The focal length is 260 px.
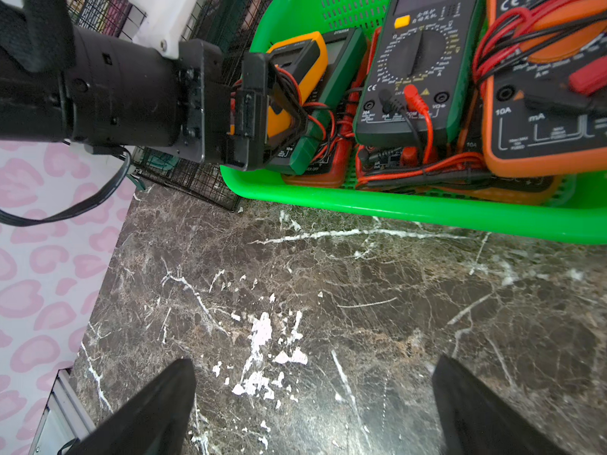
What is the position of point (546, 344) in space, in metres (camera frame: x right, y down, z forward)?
(0.189, 0.085, 0.191)

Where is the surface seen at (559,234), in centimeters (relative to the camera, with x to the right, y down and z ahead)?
(13.6, 0.4, 13.1)

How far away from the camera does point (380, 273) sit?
27.1 cm

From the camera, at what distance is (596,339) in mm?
178

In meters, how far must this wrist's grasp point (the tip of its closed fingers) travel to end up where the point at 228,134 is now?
0.140

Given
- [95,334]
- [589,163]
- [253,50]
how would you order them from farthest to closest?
[95,334] → [253,50] → [589,163]

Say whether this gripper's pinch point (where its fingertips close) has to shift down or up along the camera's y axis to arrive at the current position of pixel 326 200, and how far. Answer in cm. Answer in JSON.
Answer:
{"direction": "up", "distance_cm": 7.2}

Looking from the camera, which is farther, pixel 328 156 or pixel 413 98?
pixel 328 156

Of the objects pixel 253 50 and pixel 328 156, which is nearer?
pixel 328 156

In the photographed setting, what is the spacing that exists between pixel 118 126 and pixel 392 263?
24.7 cm

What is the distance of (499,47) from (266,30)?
0.873 ft

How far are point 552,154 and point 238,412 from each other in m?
0.385

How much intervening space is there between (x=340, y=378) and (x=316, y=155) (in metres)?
0.223

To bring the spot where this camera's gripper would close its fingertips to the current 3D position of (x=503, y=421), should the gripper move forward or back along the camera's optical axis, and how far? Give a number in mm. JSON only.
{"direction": "back", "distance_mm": 34}

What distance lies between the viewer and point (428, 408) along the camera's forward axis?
0.221 meters

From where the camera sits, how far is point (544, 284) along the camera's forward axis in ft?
0.655

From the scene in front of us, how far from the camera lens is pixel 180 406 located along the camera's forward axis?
0.290 ft

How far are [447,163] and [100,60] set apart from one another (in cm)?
22.1

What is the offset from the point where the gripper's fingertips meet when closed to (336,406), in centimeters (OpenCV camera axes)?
(3.1, 12.2, 16.8)

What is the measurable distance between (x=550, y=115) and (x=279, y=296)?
0.295 m

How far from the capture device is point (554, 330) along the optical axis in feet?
0.625

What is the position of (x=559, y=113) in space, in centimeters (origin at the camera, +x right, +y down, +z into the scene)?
(14.5, -6.0, 13.9)

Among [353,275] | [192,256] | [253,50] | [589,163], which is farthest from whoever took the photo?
[192,256]

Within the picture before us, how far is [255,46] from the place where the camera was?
32.0cm

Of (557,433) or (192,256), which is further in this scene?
(192,256)

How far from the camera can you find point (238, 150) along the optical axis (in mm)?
166

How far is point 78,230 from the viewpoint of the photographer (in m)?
0.588
